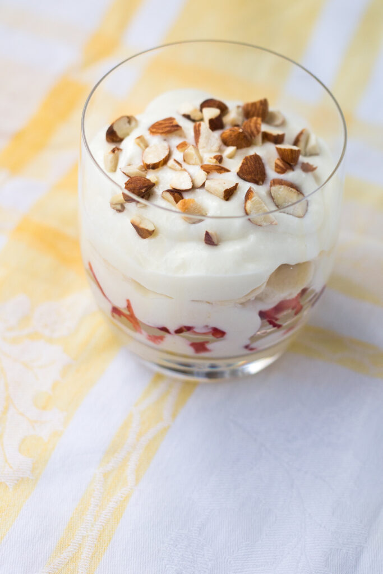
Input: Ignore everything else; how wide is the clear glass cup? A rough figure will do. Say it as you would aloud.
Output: eight centimetres
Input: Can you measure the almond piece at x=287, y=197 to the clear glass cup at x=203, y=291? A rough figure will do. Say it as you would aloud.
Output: four centimetres
